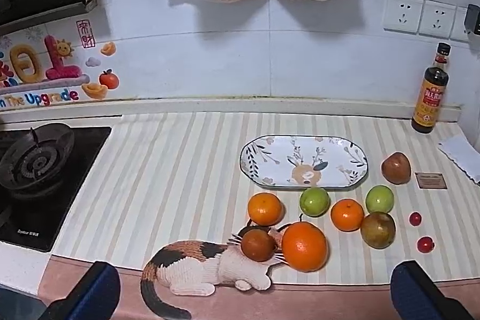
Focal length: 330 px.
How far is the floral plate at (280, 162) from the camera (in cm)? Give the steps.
Actual size ~ 27.6 cm
Edges: (239, 162), (367, 162)
Size in pixels = 367 - 239 = 128 px
Depth = focal length * actual size / size in pixels = 330 * 27.6 / 128 = 71.2 cm
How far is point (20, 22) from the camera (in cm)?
57.5
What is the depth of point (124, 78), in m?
0.810
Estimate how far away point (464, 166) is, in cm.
67.0
